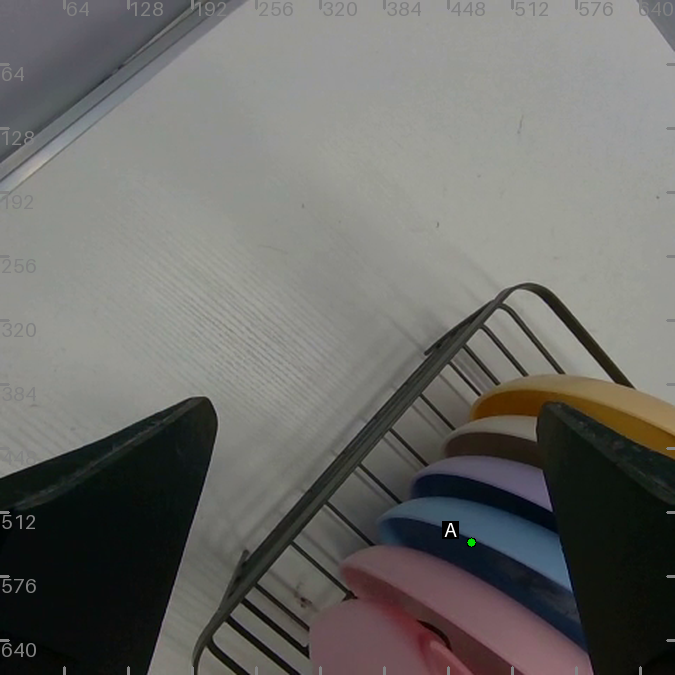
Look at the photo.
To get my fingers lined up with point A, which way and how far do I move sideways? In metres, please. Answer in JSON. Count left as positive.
{"left_m": -0.037}
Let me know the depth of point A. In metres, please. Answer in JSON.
{"estimate_m": 0.230}
